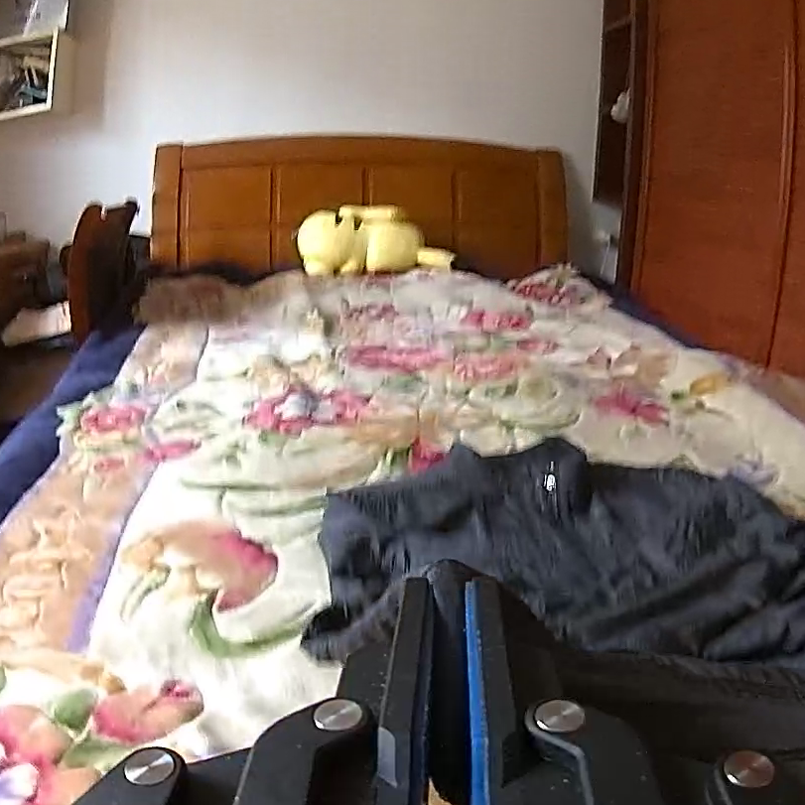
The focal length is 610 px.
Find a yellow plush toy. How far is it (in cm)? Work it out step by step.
Pixel: (352, 237)
Edges: (297, 242), (422, 236)
Apparent span = √((422 − 297)² + (242 − 236)²) = 125 px
True span ≈ 36.3 cm
Depth = focal length × true span ÷ apparent span = 610 × 36.3 ÷ 125 = 177.1 cm
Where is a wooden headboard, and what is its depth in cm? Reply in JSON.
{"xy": [225, 201], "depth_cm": 176.9}
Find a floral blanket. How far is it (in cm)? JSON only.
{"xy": [143, 601], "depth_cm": 47.7}
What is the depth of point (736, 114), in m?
1.252
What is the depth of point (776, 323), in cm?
123.4
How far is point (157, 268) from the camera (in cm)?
160.7
